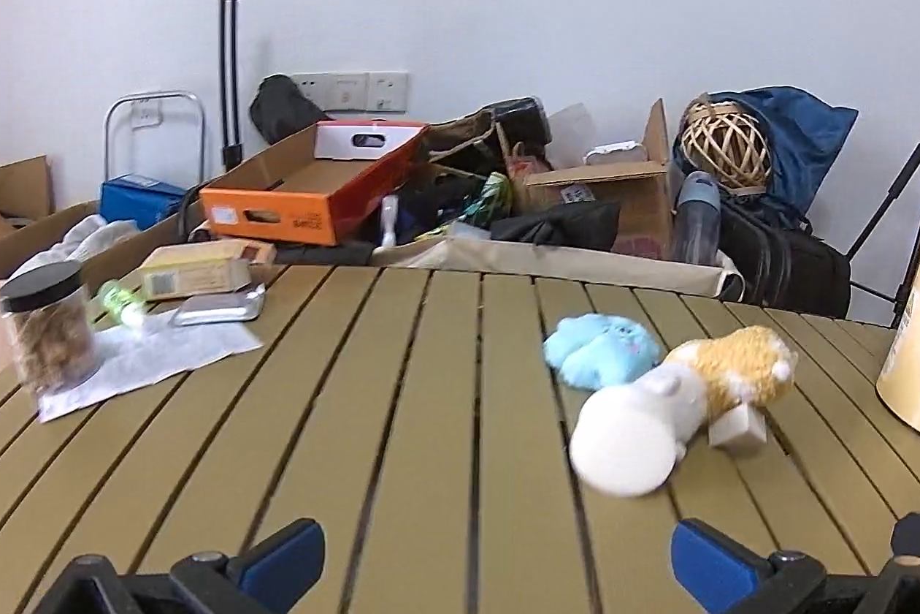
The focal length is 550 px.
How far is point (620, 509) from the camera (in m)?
0.31
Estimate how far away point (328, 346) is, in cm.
46.0
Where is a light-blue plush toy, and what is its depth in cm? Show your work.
Pixel: (594, 351)
Edges: (545, 360), (654, 340)
Apparent span = sqrt((654 - 545)**2 + (360 - 340)**2) = 111 px
True span ~ 9.0 cm
Distance from the camera = focal length * true span / apparent span = 550 * 9.0 / 111 = 44.6 cm
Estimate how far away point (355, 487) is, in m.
0.31
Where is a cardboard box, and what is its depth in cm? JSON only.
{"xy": [639, 186], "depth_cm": 75.7}
